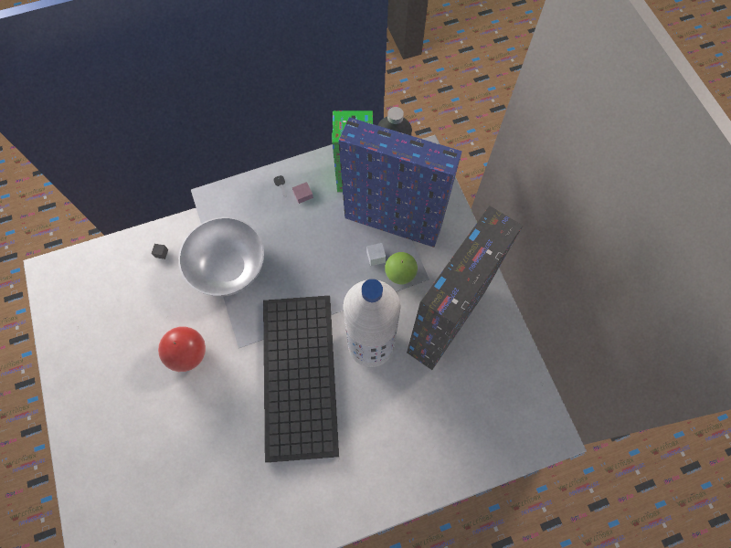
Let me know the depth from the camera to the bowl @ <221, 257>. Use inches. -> Approximately 44.9 inches.
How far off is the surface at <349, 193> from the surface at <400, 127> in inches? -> Approximately 6.5 inches.
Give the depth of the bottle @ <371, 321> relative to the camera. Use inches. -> Approximately 32.7 inches.
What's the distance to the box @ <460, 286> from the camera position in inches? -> Approximately 31.5 inches.
